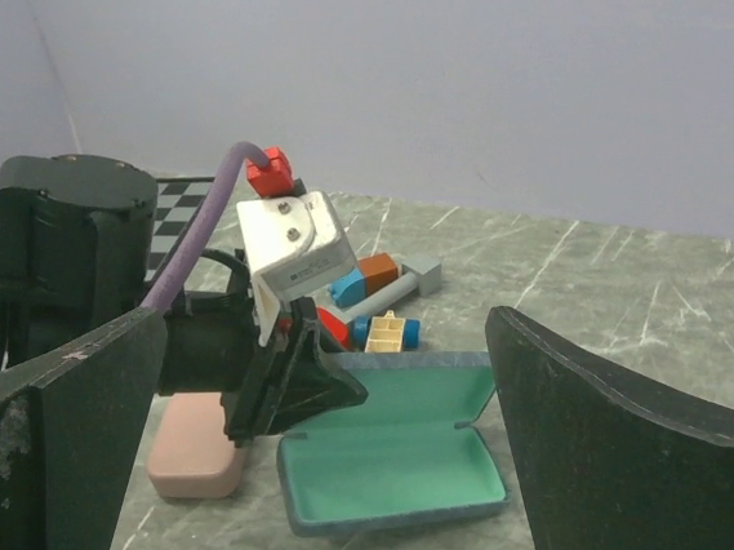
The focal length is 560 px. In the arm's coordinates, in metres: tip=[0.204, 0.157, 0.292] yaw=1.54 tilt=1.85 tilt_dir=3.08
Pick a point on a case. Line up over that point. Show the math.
Case: pixel (386, 464)
Spot straight below the gripper: below the image
Error right in the image ≈ 0.013 m
Error up in the image ≈ 0.144 m
Image right, in the arm's axes = (cos(yaw), sin(yaw)) = (cos(1.54), sin(1.54)) = (0.031, 1.000)
Image up, in the arm's axes = (-sin(yaw), cos(yaw)) = (-1.000, 0.031)
Move = error right × image right + error up × image up = 0.013 × (0.031, 1.000) + 0.144 × (-1.000, 0.031) = (-0.144, 0.017) m
Goal = tip + move = (0.204, 0.157) + (-0.144, 0.017) = (0.060, 0.174) m
Distance to move = √((-0.144)² + 0.017²) = 0.145 m
Lined up before moving (within 0.02 m)? 0.145 ≥ 0.02, so no
